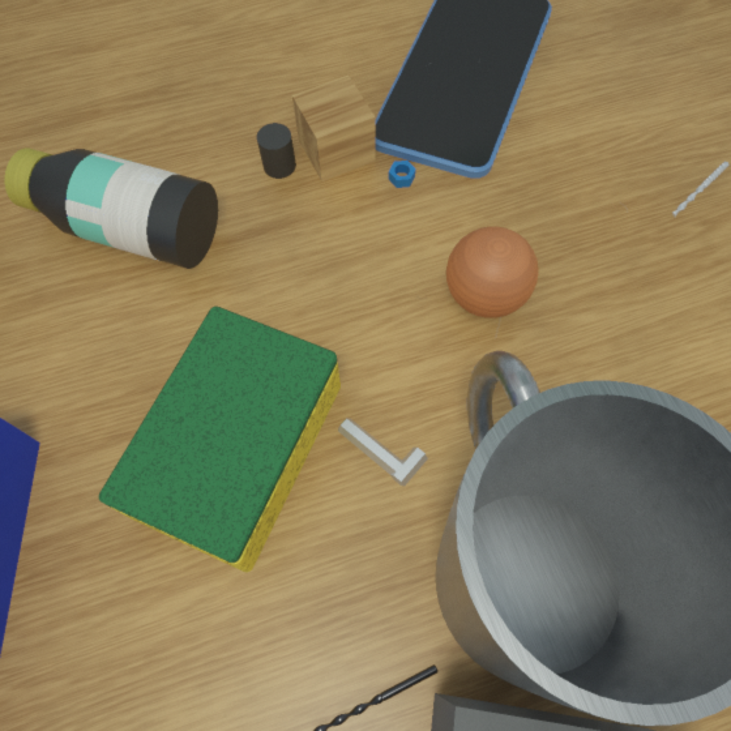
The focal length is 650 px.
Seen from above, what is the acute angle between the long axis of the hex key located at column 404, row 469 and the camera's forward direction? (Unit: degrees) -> 47°
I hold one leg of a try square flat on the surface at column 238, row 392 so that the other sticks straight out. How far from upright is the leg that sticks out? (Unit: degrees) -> 0°
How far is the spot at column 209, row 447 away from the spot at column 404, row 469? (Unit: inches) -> 3.3 inches
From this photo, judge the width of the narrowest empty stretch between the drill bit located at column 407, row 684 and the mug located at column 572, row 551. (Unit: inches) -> 0.5 inches
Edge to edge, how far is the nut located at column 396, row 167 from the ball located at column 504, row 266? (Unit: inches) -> 2.2 inches
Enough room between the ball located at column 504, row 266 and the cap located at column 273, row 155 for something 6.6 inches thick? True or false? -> false
